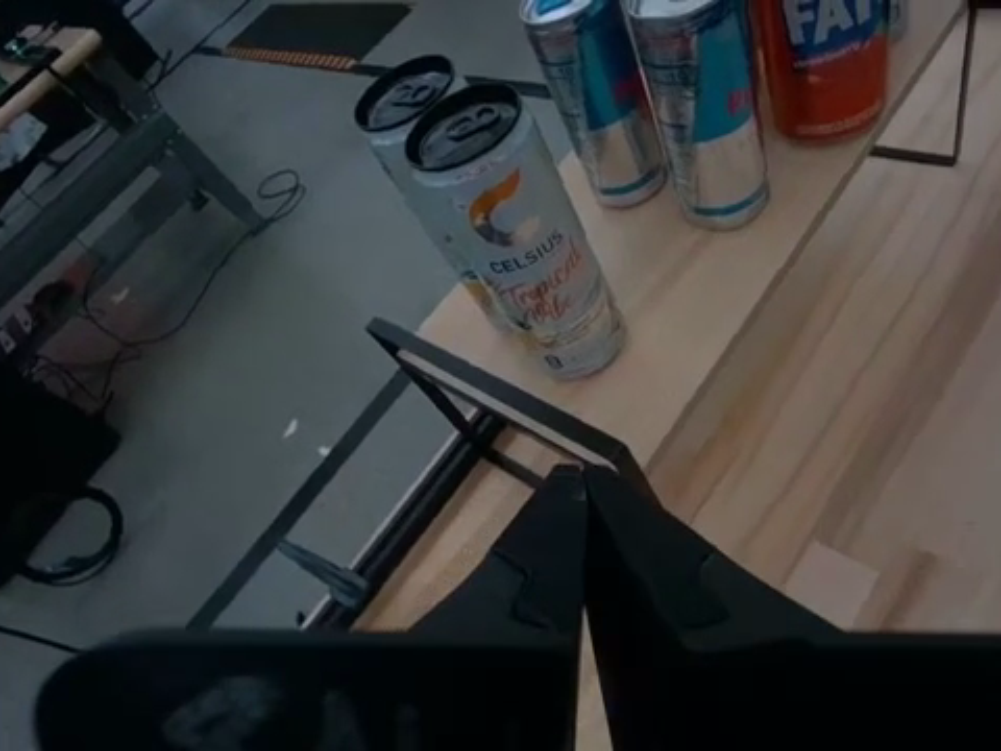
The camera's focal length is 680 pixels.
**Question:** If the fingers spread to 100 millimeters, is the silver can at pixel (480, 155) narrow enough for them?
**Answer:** Yep

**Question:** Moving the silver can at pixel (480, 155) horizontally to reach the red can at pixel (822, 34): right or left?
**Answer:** right

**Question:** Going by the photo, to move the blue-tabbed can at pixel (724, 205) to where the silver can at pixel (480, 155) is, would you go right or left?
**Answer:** left

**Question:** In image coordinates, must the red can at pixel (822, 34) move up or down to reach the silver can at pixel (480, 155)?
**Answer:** down

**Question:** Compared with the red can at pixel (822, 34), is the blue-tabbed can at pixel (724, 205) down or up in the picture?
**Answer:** down

